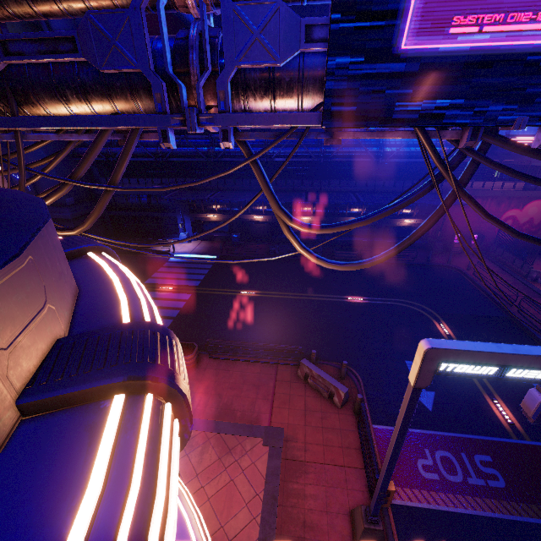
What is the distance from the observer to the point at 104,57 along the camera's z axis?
4.29 m

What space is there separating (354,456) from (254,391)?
475cm

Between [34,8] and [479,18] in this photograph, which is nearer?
[479,18]

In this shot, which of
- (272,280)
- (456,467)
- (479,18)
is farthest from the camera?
(272,280)

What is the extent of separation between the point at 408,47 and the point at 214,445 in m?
12.4

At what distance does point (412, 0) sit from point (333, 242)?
85.3 ft

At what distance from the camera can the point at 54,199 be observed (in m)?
6.30

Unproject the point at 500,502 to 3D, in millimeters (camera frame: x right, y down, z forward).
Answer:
(7517, 7600, 8859)

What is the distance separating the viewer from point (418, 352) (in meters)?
5.02

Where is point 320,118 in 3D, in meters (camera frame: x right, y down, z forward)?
(0.80, -2.40, 4.29)

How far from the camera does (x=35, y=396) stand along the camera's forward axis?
1298mm

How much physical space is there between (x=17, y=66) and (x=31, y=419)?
22.0 ft

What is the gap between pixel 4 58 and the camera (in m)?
4.54

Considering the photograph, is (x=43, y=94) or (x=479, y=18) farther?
(x=43, y=94)

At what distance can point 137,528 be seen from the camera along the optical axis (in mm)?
998

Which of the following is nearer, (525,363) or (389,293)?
(525,363)

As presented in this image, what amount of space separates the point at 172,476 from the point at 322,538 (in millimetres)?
9752

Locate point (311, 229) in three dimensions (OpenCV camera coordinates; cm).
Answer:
(89, -89, 587)

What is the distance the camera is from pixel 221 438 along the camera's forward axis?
10.6m

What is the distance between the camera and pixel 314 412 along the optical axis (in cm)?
1154

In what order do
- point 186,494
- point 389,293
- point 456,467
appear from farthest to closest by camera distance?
1. point 389,293
2. point 456,467
3. point 186,494

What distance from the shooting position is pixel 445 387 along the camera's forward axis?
12.9 meters

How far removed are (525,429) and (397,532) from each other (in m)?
7.26
